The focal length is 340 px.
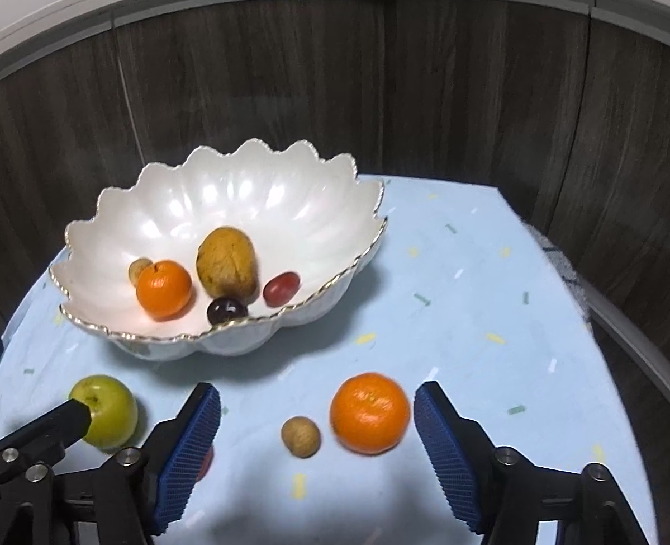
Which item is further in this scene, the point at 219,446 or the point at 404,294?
the point at 404,294

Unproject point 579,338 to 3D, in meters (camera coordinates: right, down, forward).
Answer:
(0.195, 0.048, 0.221)

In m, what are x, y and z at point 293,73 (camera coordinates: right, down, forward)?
(-0.063, -0.326, 0.494)

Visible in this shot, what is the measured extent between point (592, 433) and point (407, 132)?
0.546m

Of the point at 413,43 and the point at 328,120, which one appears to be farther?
the point at 328,120

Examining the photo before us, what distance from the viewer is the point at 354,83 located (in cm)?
55.4

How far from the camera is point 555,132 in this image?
322 mm

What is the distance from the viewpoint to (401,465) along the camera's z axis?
168 mm

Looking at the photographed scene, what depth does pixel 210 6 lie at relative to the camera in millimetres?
366

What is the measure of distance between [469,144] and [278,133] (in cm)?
30.8

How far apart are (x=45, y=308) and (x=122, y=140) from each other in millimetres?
288

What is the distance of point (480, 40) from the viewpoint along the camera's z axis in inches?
13.89

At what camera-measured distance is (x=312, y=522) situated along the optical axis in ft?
0.473

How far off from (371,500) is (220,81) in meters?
0.541

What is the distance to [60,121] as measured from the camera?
34.6cm

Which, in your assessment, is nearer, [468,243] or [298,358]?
[298,358]

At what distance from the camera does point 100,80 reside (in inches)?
13.75

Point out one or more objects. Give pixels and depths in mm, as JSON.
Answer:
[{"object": "small brown fruit", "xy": [300, 436], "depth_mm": 168}]
